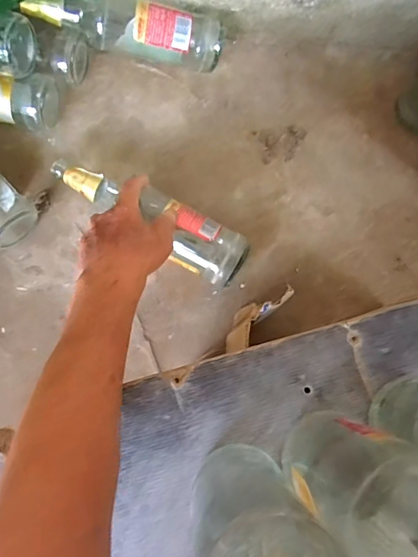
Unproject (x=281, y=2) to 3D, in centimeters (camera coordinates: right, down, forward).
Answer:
(9.3, -35.8, 55.7)

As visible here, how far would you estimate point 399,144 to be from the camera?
624 millimetres

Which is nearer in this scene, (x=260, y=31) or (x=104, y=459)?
(x=104, y=459)

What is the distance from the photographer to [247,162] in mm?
604

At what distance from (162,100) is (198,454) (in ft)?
1.558

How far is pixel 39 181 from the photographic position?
587 millimetres

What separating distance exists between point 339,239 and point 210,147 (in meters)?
0.218

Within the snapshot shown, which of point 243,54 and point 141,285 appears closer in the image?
point 141,285

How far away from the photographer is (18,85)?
0.539 m

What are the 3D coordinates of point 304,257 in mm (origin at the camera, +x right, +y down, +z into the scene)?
(129, -28, 598)

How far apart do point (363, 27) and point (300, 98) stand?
0.125m

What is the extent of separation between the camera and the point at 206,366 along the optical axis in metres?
0.346

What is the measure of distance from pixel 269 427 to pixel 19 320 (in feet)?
1.202

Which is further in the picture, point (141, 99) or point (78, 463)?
point (141, 99)

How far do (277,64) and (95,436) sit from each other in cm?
57.0

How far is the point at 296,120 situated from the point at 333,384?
0.412m

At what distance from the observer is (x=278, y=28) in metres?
0.604

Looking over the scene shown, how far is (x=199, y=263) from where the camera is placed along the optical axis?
21.28 inches

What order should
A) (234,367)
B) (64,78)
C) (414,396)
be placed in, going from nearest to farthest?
(414,396)
(234,367)
(64,78)

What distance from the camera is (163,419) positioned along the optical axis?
0.337 metres

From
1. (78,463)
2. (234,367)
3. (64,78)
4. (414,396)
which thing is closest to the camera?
(78,463)

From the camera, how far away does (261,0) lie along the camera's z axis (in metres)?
0.557

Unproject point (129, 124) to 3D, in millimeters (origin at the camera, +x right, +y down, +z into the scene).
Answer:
(-111, -217, 607)
